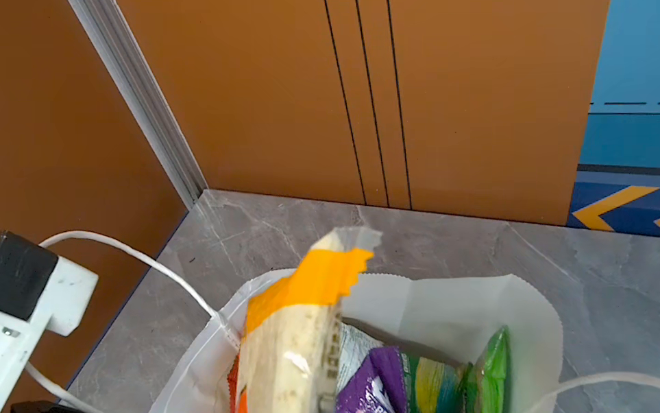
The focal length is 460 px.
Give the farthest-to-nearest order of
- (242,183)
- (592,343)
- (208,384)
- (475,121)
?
(242,183)
(475,121)
(592,343)
(208,384)

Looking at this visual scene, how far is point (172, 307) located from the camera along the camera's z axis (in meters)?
0.669

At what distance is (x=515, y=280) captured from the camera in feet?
0.894

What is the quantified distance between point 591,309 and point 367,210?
31.1 cm

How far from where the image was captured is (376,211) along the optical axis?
0.715 metres

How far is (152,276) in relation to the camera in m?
0.726

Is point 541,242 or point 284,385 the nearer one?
point 284,385

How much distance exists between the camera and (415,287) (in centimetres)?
28.3

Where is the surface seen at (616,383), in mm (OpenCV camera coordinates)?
(279, 166, 477)

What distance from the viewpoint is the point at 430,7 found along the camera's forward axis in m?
0.525

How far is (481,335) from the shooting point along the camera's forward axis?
337 mm

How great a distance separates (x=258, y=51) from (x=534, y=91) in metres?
0.339

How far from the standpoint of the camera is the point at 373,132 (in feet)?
2.163

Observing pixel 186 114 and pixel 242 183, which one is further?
pixel 242 183

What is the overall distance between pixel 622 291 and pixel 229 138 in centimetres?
57.2

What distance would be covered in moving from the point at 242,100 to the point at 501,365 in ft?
1.746

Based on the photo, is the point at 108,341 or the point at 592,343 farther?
the point at 108,341

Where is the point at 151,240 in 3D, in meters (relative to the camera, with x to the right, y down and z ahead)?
(-0.323, 0.058, 0.798)

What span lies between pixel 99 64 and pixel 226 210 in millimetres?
287

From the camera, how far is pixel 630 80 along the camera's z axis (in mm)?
507

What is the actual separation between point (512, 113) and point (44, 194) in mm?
613

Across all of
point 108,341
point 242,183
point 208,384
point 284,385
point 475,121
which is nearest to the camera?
point 284,385

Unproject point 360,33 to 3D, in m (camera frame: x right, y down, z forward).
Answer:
(0.031, -0.186, 0.572)
